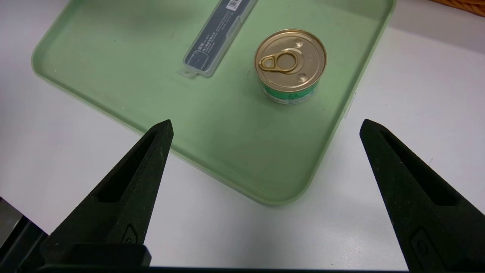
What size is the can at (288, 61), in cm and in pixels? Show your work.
Real span ≈ 7.0 cm
Endpoints: (272, 99), (303, 30)
Apparent span = √((303 - 272)² + (99 - 30)²) = 76 px
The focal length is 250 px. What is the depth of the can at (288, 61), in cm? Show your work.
Depth = focal length · real span / apparent span = 250 · 7.0 / 76 = 23.0 cm
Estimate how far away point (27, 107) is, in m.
0.312
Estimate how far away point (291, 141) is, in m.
0.244
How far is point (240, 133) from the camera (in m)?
0.255
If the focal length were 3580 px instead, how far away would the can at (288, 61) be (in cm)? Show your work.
Depth = focal length · real span / apparent span = 3580 · 7.0 / 76 = 329.7 cm
